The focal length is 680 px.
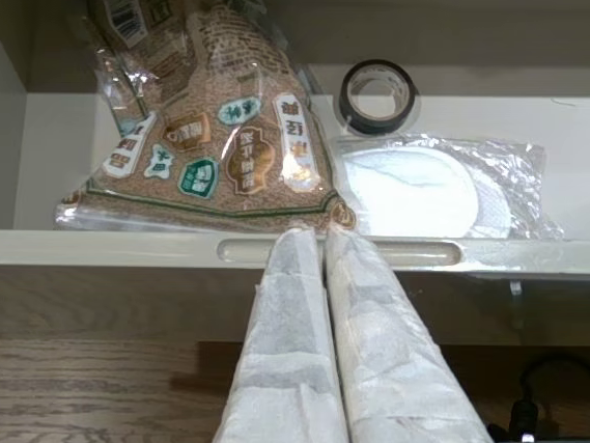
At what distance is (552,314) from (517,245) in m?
0.10

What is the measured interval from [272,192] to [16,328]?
0.711 ft

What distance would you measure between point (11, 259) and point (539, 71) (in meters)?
0.50

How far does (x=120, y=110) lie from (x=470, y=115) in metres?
0.31

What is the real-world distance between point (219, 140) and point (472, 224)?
8.17 inches

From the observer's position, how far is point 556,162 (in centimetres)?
60.6

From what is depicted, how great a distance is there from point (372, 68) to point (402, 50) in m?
0.04

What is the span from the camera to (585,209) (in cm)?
59.3

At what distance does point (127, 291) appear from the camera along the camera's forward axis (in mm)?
381

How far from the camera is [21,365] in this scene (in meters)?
0.90

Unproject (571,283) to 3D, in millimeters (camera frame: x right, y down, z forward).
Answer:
(148, 34, 366)

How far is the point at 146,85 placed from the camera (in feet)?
1.87

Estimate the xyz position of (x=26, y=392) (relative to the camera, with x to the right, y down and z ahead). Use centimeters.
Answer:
(-36.7, 23.3, 88.4)

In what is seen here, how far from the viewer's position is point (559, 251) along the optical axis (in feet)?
1.18

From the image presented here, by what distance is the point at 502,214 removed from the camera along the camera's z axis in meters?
0.56

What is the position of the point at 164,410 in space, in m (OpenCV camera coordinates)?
(-0.178, 0.257, 0.889)

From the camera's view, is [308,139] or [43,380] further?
[43,380]

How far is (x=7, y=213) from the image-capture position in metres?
0.54

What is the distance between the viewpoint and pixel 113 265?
33.7 centimetres
